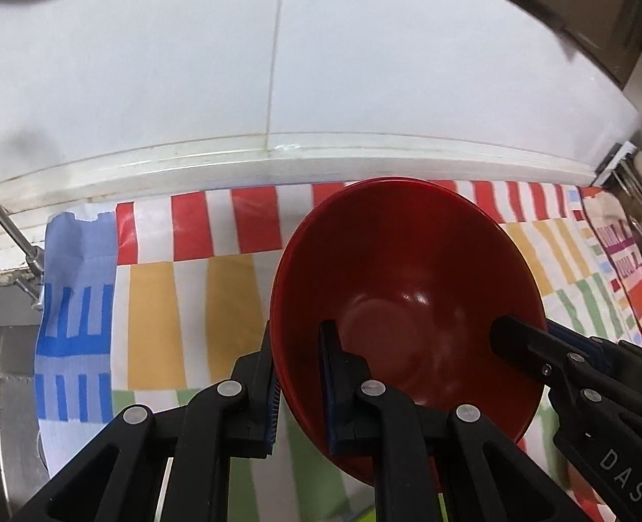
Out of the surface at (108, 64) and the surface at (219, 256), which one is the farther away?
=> the surface at (219, 256)
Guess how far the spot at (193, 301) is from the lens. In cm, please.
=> approx. 21.8 cm
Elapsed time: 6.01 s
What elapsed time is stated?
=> The stated elapsed time is 6.01 s.
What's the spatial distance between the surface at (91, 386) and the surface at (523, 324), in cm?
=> approx. 26.5 cm
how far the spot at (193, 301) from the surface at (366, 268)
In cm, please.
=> approx. 13.9 cm
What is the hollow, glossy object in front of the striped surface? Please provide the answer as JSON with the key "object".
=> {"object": "bowl"}
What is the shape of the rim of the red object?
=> The rim of the red object is round.
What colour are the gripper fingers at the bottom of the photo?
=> The gripper fingers are black.
